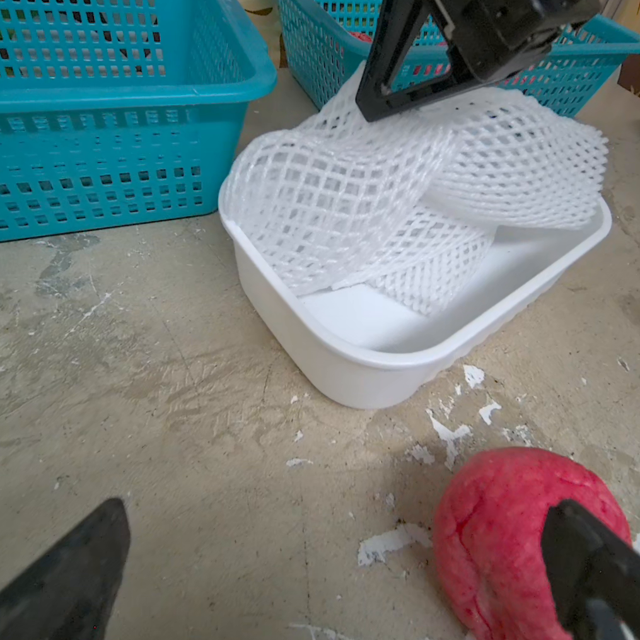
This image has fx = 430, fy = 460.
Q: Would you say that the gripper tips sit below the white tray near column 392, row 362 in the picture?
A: Yes.
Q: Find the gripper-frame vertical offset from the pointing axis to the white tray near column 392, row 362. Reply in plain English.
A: The gripper's vertical error to the white tray near column 392, row 362, expressed in its own frame, is 21 mm down.
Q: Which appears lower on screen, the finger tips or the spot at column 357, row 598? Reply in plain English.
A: The spot at column 357, row 598 is lower in the picture.
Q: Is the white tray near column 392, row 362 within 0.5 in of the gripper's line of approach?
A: No
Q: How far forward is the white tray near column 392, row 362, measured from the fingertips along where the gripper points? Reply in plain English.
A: The forward offset of the white tray near column 392, row 362 from the gripper's fingertips along the gripper's axis is 84 mm.
